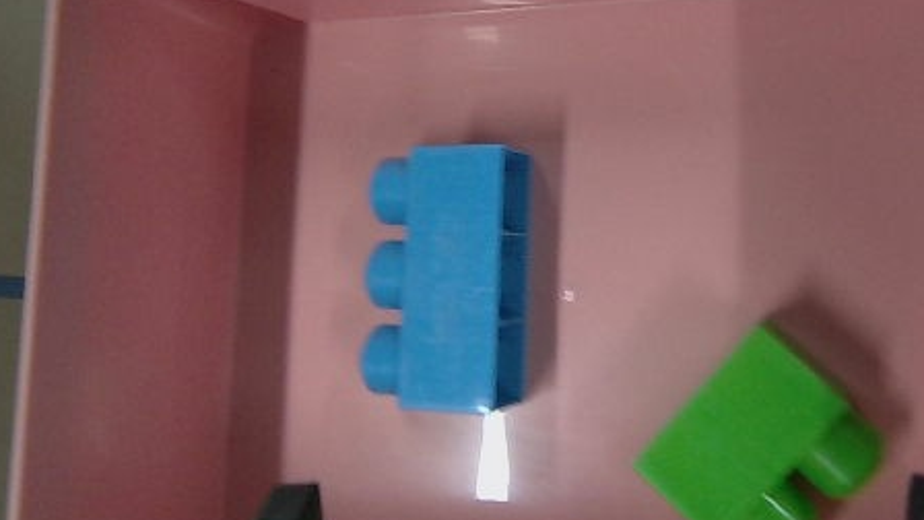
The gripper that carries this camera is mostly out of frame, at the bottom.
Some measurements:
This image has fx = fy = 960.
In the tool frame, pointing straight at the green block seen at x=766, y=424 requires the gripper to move down.
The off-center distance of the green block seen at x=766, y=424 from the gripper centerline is 6.1 cm right.
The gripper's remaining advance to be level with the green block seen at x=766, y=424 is 14.3 cm.
